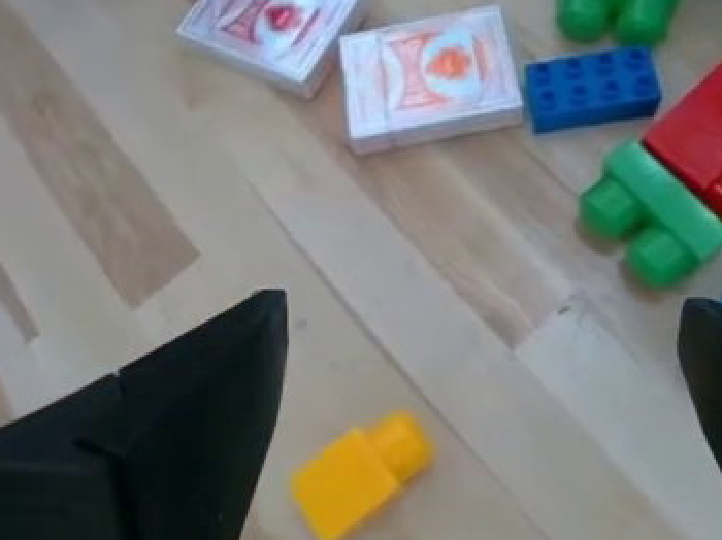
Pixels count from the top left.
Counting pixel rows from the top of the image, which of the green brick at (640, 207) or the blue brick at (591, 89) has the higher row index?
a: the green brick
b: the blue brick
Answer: a
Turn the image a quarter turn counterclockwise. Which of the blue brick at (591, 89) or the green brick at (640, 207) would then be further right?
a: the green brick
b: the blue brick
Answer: a
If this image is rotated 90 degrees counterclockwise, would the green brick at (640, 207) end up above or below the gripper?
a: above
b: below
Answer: a
